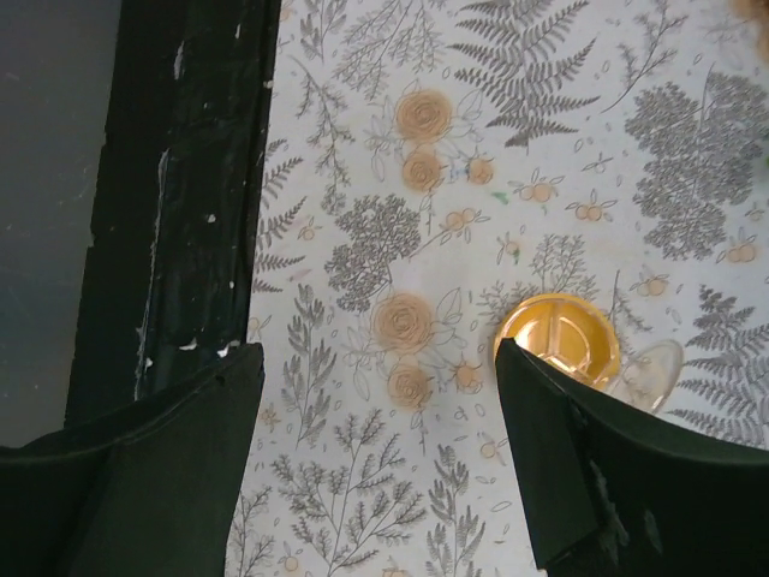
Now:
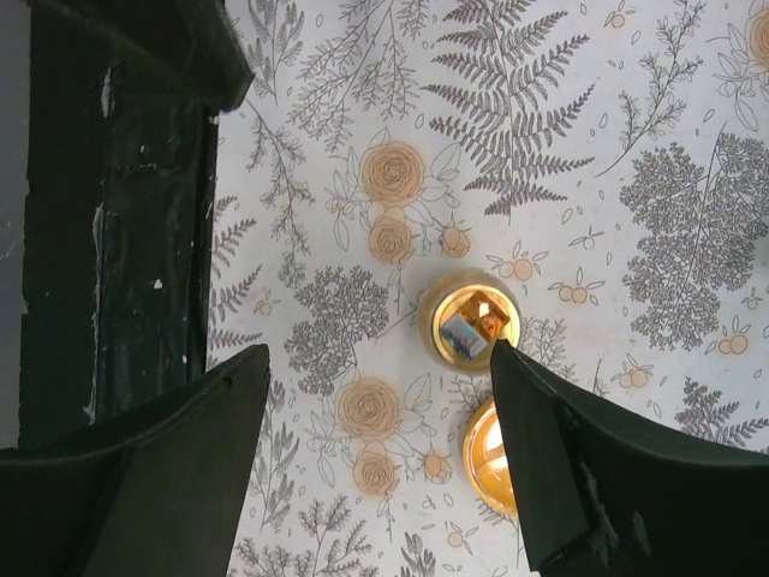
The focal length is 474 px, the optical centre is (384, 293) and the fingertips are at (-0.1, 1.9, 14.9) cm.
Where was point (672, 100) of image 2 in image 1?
[664, 48]
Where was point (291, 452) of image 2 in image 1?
[328, 367]
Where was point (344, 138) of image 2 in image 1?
[381, 89]
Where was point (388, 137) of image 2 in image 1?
[419, 87]
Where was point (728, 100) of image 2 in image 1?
[714, 46]
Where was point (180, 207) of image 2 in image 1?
[236, 152]
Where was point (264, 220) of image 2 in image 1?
[310, 158]
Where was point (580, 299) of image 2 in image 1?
[596, 217]
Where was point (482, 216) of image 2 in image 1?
[503, 149]
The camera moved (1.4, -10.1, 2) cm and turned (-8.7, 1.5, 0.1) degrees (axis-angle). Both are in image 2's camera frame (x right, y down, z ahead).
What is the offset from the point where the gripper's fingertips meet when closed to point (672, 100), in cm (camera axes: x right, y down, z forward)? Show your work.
Same point in image 1: (664, 48)
Lens distortion: small
With the camera's turn undone = (664, 48) rotated by (8.7, -1.5, -0.1) degrees = (673, -47)
Parallax in y = -47 - 100 = -147 px
Pixels from centre = -47 - 293 = -340 px
Depth = (focal length * move down - pixels from centre * move ahead) / parallax = (474 * (-10.1) - (-340) * 2) / (-147) = (-4787.4 - (-680)) / (-147) = -4107.4 / (-147) = 27.9 cm
Right of the camera: about 17.1 cm
Down from the camera: about -11.6 cm
Offset = (right, down, depth) - fingertips = (17.1, -11.6, 27.9) - (-0.1, 1.9, 14.9) = (17.2, -13.5, 13.0) cm
Would the fingertips close on that exact spot? no
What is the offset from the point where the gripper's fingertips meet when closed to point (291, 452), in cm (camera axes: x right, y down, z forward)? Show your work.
Same point in image 1: (328, 367)
Lens distortion: small
With the camera's turn undone = (328, 367) rotated by (8.7, -1.5, -0.1) degrees = (316, 295)
Parallax in y = 295 - 452 = -157 px
Pixels from centre = 295 - 293 = 2 px
Depth = (focal length * move down - pixels from centre * move ahead) / parallax = (474 * (-10.1) - 2 * 2) / (-157) = (-4787.4 - 4) / (-157) = -4791.4 / (-157) = 30.5 cm
Right of the camera = (x - centre x) * depth / focal length = (291 - 384) * 30.5 / 474 = -6.0 cm
Down from the camera = (y - centre y) * depth / focal length = (452 - 293) * 30.5 / 474 = 10.2 cm
Offset = (right, down, depth) - fingertips = (-6.0, 10.2, 30.5) - (-0.1, 1.9, 14.9) = (-5.9, 8.3, 15.6) cm
Would the fingertips close on that exact spot? no
